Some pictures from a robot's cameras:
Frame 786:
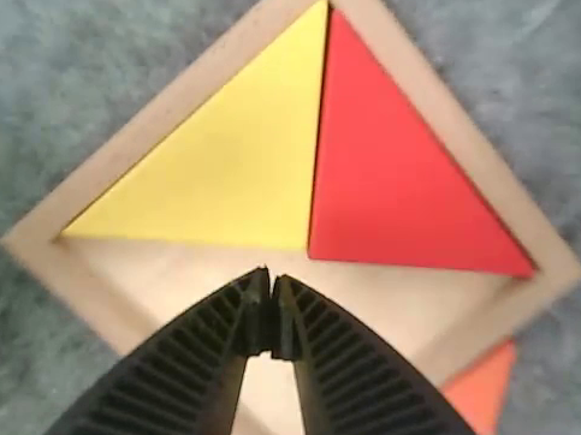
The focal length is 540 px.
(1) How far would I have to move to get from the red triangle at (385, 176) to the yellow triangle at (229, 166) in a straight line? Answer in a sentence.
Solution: The estimated distance from the yellow triangle at (229, 166) to the red triangle at (385, 176) is 1.7 inches.
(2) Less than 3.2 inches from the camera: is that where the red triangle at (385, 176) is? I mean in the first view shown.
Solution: Nope
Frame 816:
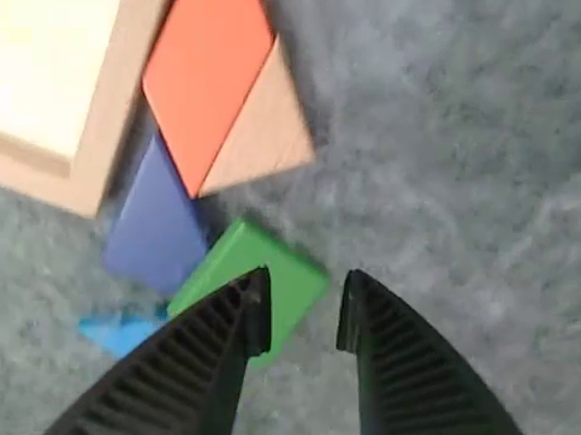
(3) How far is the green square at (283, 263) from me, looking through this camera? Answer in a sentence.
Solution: In this image, the depth of the green square at (283, 263) is roughly 6.3 inches.
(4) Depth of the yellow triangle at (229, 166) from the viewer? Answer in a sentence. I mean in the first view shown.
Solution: The yellow triangle at (229, 166) appears at a camera distance of 5.9 inches.
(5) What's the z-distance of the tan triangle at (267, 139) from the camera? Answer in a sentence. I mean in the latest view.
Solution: The camera sees the tan triangle at (267, 139) at a depth of 5.6 inches.
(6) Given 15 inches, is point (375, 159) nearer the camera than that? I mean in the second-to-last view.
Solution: Yep
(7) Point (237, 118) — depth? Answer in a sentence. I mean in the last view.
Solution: The camera is separated from point (237, 118) by 5.5 inches.
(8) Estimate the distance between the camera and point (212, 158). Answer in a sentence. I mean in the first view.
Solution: The distance between the lens and point (212, 158) is 5.9 inches.
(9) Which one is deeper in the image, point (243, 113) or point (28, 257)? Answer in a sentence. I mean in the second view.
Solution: Between point (28, 257) and point (243, 113), the more distant from the lens is point (28, 257).
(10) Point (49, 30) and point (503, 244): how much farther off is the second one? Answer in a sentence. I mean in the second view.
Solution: The offset in depth of point (503, 244) relative to point (49, 30) is 1.0 inches.
